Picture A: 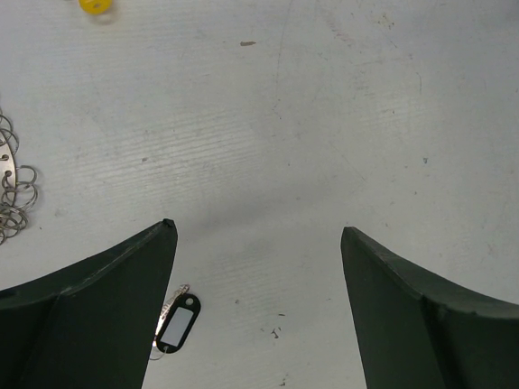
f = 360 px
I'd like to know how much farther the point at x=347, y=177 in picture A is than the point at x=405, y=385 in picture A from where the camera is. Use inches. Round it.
about 9 inches
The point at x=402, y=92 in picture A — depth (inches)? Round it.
about 12 inches
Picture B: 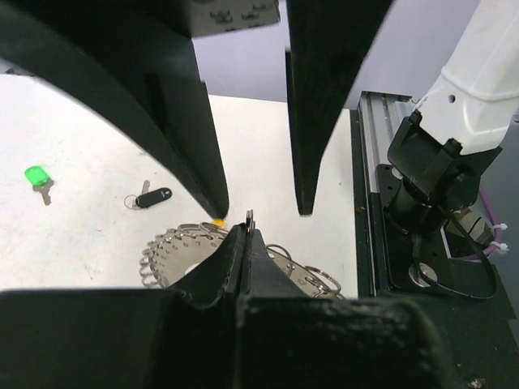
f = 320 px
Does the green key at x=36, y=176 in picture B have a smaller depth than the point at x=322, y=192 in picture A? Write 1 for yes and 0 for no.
0
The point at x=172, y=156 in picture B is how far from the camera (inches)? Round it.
about 4 inches
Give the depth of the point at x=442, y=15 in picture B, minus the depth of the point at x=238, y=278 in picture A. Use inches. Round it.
8 inches
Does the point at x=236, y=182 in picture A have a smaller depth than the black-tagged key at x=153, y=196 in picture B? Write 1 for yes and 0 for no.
1
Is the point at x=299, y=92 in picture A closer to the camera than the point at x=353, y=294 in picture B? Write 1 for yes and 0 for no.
1
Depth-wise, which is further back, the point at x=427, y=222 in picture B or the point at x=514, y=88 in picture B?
the point at x=427, y=222 in picture B
